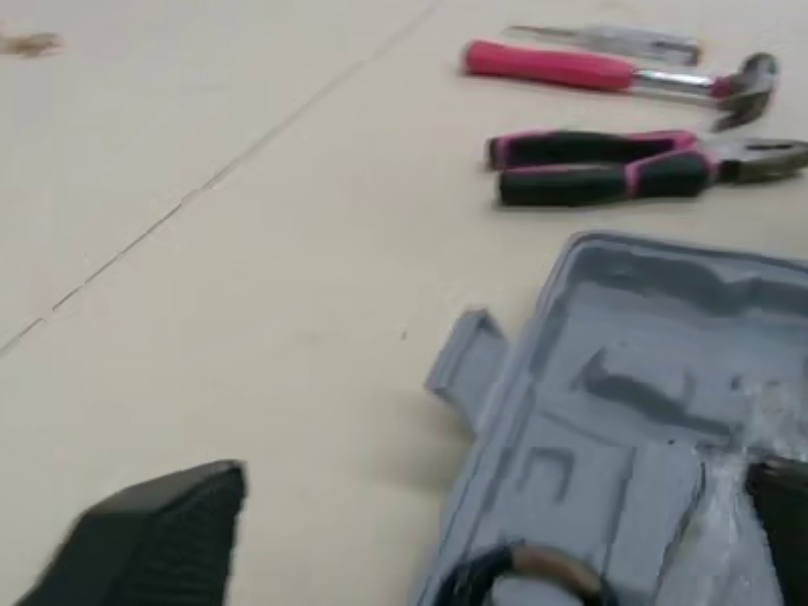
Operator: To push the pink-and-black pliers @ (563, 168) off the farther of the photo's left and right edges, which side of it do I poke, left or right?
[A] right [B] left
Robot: A
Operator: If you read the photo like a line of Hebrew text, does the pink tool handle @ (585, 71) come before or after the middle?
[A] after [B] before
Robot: B
